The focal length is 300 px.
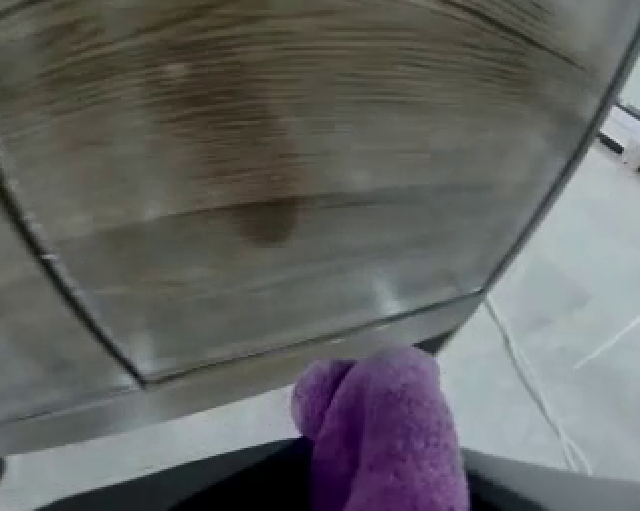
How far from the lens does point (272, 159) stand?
136mm

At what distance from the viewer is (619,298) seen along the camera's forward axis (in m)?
0.67

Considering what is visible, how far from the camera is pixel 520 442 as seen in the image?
1.265 ft

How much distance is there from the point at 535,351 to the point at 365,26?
26.00 inches

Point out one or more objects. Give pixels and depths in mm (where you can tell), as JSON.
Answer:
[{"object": "cabinet doors", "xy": [276, 88], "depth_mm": 114}, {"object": "cloth", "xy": [385, 474]}]

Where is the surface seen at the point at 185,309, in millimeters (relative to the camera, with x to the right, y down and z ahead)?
(-86, 33, 181)

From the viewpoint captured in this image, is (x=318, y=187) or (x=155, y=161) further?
(x=318, y=187)

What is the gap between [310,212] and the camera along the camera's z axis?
16.5 cm

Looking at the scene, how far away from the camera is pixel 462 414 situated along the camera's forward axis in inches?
16.67

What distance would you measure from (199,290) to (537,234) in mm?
1012

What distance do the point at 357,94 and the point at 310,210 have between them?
6.4cm

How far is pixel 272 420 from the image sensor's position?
399 millimetres

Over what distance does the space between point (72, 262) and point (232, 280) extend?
88 millimetres

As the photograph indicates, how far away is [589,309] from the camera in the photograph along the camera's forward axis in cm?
61.7

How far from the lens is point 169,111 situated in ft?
0.35

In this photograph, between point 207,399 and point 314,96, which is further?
point 207,399

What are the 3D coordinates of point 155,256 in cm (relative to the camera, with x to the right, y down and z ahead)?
(-8.5, -0.1, 14.7)

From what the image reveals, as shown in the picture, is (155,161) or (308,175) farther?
(308,175)
